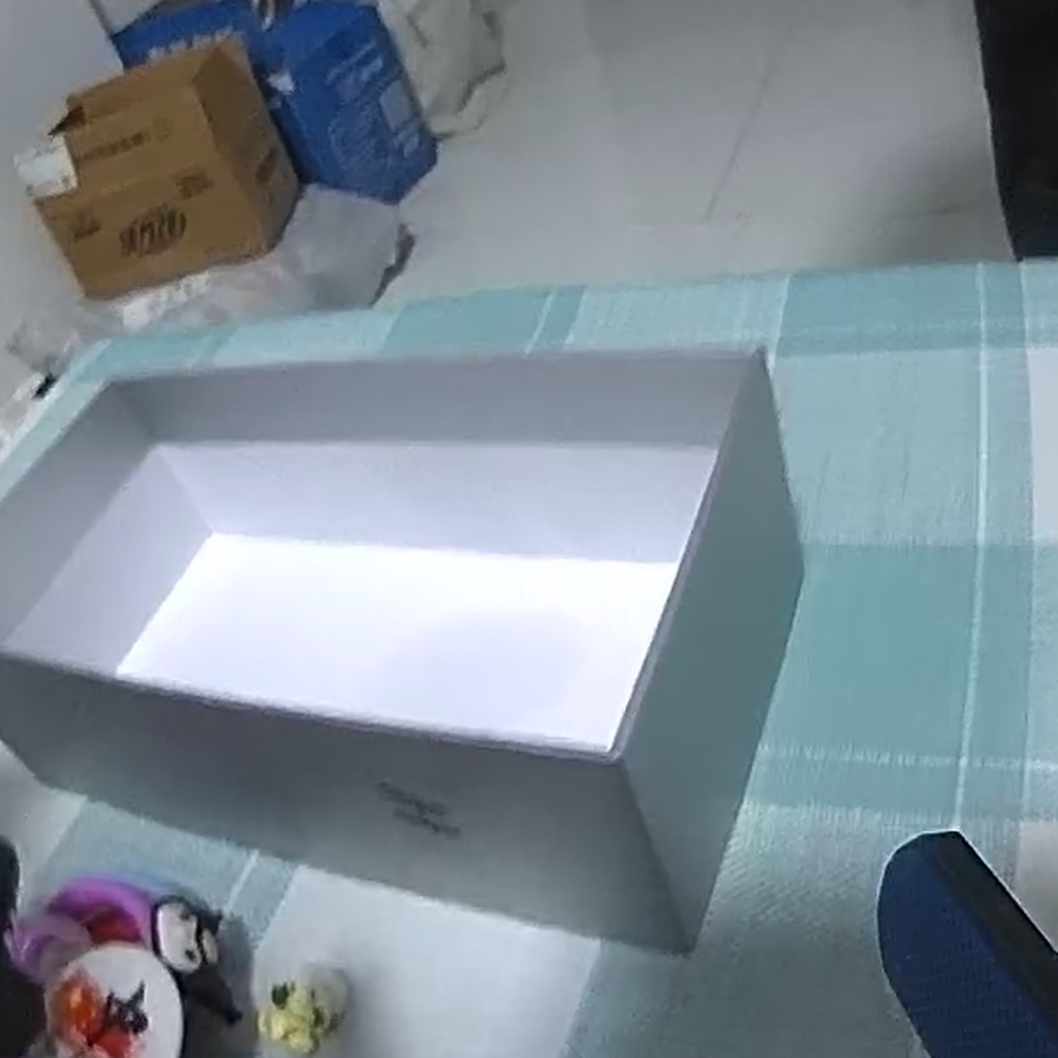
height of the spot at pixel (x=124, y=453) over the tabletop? ~4.2 cm
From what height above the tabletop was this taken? ~18.1 cm
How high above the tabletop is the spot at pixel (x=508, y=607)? ~0.0 cm
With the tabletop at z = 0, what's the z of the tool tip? ~7.5 cm
